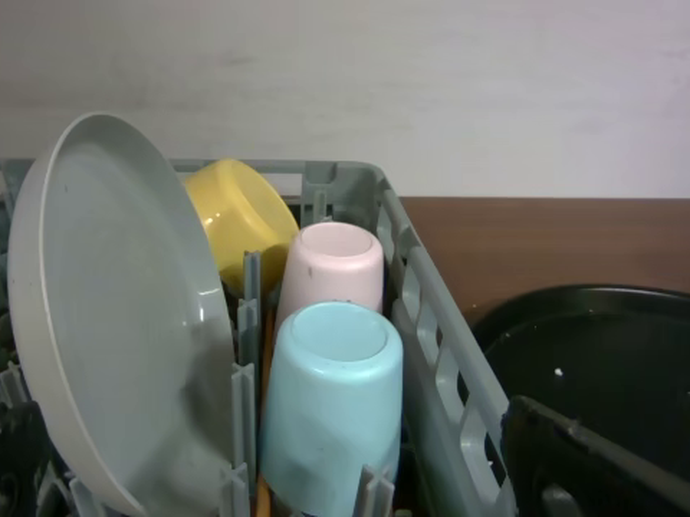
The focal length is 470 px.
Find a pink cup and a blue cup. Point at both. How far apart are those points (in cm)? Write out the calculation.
Pink cup: at (332, 272), depth ≈ 26.8 cm
Blue cup: at (332, 402), depth ≈ 19.6 cm
Offset across the image ≈ 5.4 cm
Depth offset = 26.8 − 19.6 = 7.2 cm
Straight-line distance = √(offset across the image² + depth offset²) = √(5.4² + 7.2²) = 9.0 cm
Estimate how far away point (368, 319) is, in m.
0.22
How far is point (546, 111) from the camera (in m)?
0.58
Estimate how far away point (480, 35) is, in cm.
53.4
